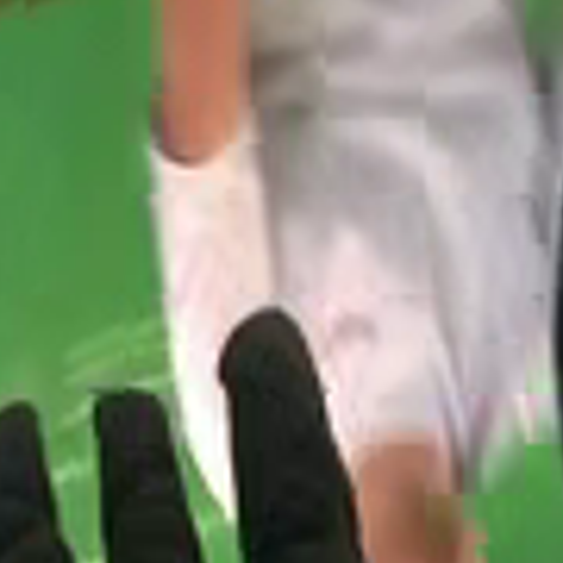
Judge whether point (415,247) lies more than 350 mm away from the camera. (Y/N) Y
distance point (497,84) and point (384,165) 123 mm
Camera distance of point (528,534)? 1451 mm
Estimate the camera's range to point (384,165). 742 mm
